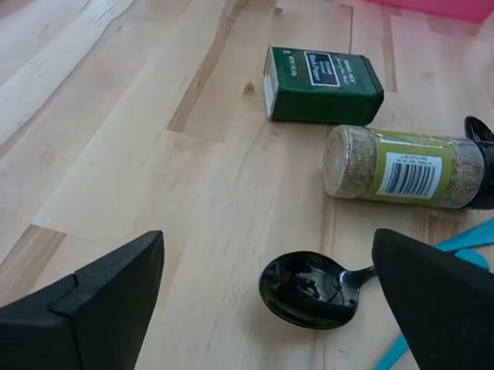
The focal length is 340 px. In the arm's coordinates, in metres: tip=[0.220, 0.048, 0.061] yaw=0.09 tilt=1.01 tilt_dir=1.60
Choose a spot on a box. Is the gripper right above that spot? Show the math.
Box: pixel (323, 89)
Spot straight below the gripper: (244, 316)
Error right in the picture ≈ 0.053 m
Error up in the picture ≈ 0.148 m
Picture right, in the arm's axes = (cos(yaw), sin(yaw)) = (cos(0.09), sin(0.09)) = (0.996, 0.090)
Picture up, in the arm's axes = (-sin(yaw), cos(yaw)) = (-0.090, 0.996)
Move = error right · picture right + error up · picture up = 0.053 · (0.996, 0.090) + 0.148 · (-0.090, 0.996) = (0.039, 0.152) m
Target = tip + move = (0.220, 0.048) + (0.039, 0.152) = (0.259, 0.200) m
Length of the move = √(0.039² + 0.152²) = 0.157 m
Lined up (within 0.02 m)? 0.157 ≥ 0.02, so no
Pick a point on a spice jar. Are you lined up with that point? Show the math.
Spice jar: pixel (386, 166)
Spot straight below the gripper: (244, 316)
Error right in the picture ≈ 0.077 m
Error up in the picture ≈ 0.072 m
Picture right, in the arm's axes = (cos(yaw), sin(yaw)) = (cos(0.09), sin(0.09)) = (0.996, 0.090)
Picture up, in the arm's axes = (-sin(yaw), cos(yaw)) = (-0.090, 0.996)
Move = error right · picture right + error up · picture up = 0.077 · (0.996, 0.090) + 0.072 · (-0.090, 0.996) = (0.070, 0.079) m
Target = tip + move = (0.220, 0.048) + (0.070, 0.079) = (0.290, 0.127) m
Length of the move = √(0.070² + 0.079²) = 0.106 m
Lined up (within 0.02 m)? 0.106 ≥ 0.02, so no
